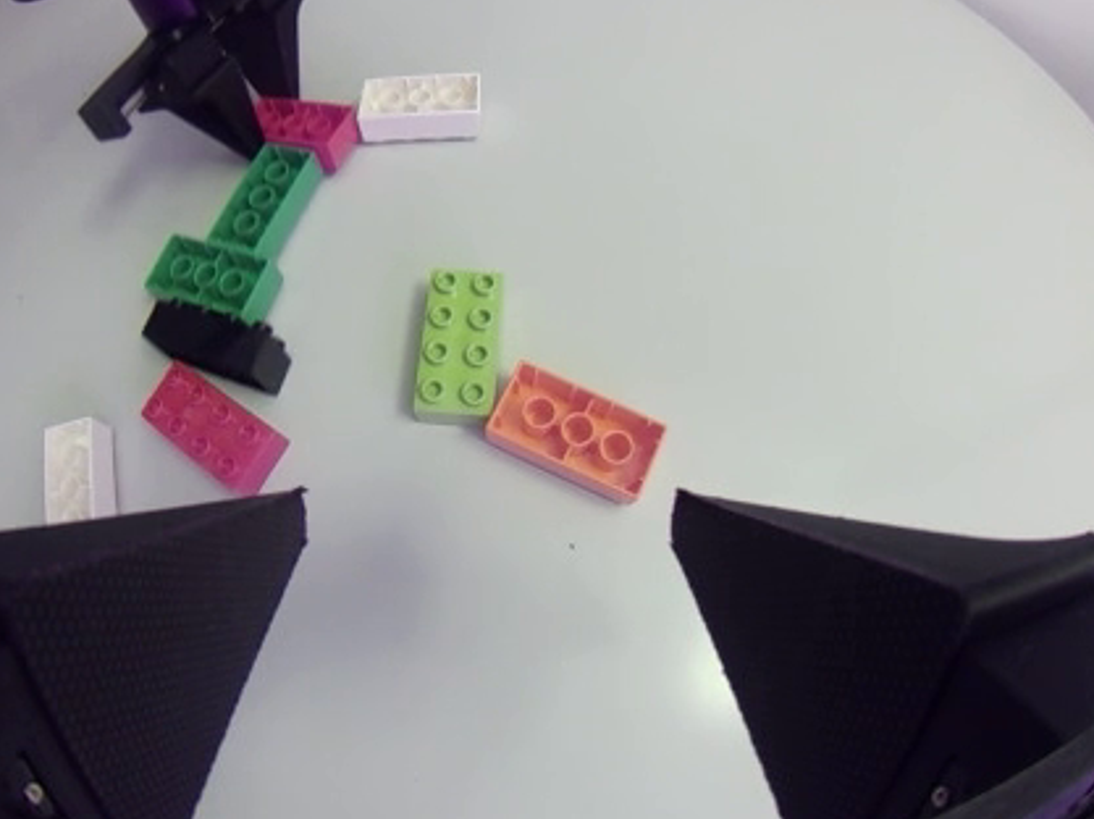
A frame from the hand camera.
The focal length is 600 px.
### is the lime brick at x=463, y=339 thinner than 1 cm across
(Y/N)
N

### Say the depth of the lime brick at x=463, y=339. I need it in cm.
Around 23.9 cm

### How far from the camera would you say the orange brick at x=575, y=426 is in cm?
Around 22.8 cm

